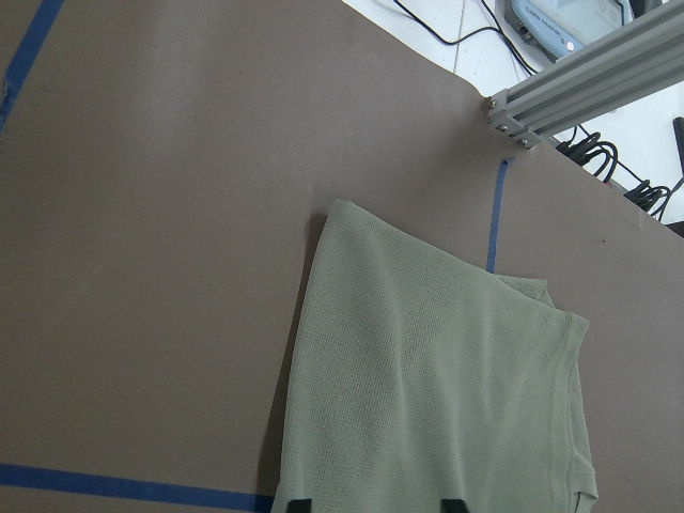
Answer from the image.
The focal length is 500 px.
Question: what depth is pixel [580, 310] at
In cm, please.
Answer: Looks like 54.5 centimetres.

Question: what depth is pixel [475, 103] at
In cm, please.
Answer: Looks like 50.5 centimetres.

Question: what depth is pixel [262, 341] at
In cm, please.
Answer: Looks like 33.7 centimetres.

Question: what depth is pixel [421, 186] at
In cm, please.
Answer: Looks like 44.6 centimetres.

Question: what depth is pixel [666, 459] at
In cm, please.
Answer: Looks like 58.7 centimetres.

Question: what depth is pixel [441, 353] at
In cm, please.
Answer: Looks like 42.2 centimetres.

